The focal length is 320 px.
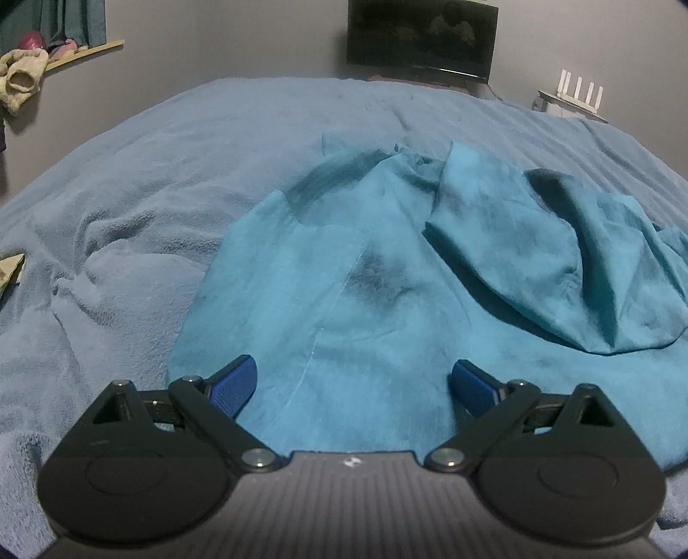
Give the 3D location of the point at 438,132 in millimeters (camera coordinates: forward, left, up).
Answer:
(478, -150, 260)

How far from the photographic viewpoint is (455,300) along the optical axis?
22.9cm

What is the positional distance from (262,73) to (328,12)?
1.975 ft

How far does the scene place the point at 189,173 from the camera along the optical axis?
1.107 feet

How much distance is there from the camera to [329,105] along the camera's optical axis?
56.9 cm

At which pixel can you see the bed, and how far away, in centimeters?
(151, 172), 33.2 centimeters

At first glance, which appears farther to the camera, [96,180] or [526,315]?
[96,180]

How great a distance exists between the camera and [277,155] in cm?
37.9

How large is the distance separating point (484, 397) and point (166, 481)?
0.109m

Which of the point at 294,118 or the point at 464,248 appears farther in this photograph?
the point at 294,118

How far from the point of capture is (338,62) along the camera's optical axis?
5.212 feet

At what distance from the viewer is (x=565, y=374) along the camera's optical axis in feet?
0.619

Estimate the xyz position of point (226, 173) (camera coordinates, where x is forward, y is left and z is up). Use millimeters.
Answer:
(339, 142, 134)

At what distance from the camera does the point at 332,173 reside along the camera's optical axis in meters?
0.254

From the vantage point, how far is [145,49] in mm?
1201

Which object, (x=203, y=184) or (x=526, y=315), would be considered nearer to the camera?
(x=526, y=315)

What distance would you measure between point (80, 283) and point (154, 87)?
1991 millimetres

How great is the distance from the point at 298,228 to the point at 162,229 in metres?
0.133
